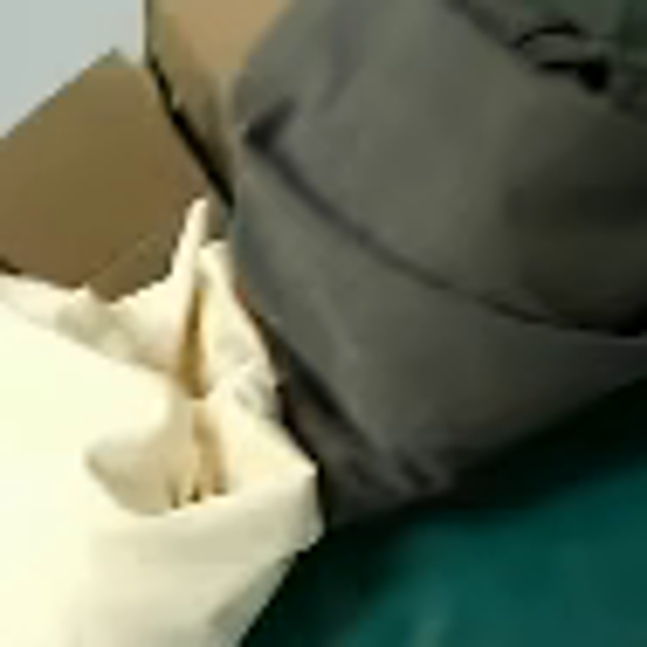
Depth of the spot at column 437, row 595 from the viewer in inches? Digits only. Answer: 20.3
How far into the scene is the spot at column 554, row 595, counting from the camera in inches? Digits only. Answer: 19.2
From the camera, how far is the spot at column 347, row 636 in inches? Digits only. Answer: 20.9
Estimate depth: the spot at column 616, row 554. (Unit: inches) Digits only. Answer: 18.9
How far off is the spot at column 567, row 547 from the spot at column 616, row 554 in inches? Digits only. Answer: 0.7
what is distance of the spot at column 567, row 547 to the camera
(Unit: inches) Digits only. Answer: 19.4
